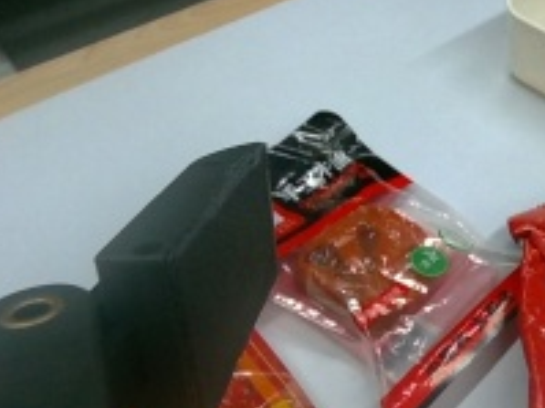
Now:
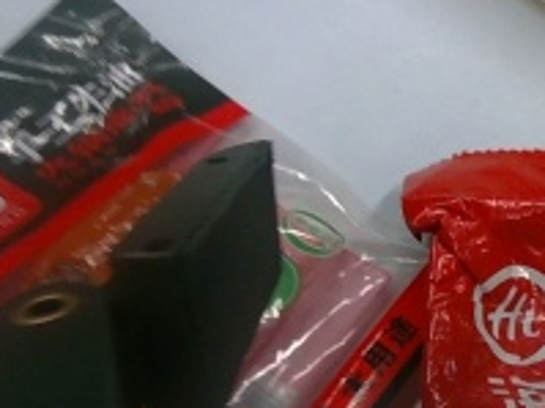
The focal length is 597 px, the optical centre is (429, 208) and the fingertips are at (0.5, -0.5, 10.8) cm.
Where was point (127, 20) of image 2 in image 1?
[346, 128]
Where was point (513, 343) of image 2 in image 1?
out of view
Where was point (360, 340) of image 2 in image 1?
[478, 302]
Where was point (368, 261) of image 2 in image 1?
[485, 262]
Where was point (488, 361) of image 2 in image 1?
out of view
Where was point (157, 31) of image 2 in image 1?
[360, 135]
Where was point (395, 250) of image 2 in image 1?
[501, 257]
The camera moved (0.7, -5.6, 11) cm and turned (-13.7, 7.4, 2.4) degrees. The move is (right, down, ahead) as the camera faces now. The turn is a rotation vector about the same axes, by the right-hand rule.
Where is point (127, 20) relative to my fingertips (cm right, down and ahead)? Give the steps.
Same point in image 1: (346, 128)
Lens distortion: small
Corrected for the turn = (346, 128) rotated by (13.7, -7.4, -2.4) degrees = (250, -24)
Shift in x = 250 - 127 = 123 px
Pixels from centre = 250 - 429 = -179 px
Depth = (focal length * move right - pixels from centre * move ahead) / shift = (597 * 0.7 - (-179) * 11) / 123 = (417.9 - (-1969)) / 123 = 2386.9 / 123 = 19.4 cm
Right of the camera = (x - centre x) * depth / focal length = (127 - 429) * 19.4 / 597 = -9.8 cm
Down from the camera = (y - centre y) * depth / focal length = (20 - 208) * 19.4 / 597 = -6.1 cm
Offset = (right, down, depth) - fingertips = (-9.8, -6.1, 19.4) - (0.5, -0.5, 10.8) = (-10.3, -5.6, 8.6) cm
Between the fingers? no
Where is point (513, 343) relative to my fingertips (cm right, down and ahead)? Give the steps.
Same point in image 1: out of view, so can't triangulate
Depth by eye ≈ 14.7 cm
Right of the camera = (x - centre x) * depth / focal length = (513 - 429) * 14.7 / 597 = 2.1 cm
Down from the camera = (y - centre y) * depth / focal length = (343 - 208) * 14.7 / 597 = 3.3 cm
Offset = (right, down, depth) - fingertips = (2.1, 3.3, 14.7) - (0.5, -0.5, 10.8) = (1.6, 3.8, 3.9) cm
Between the fingers? no
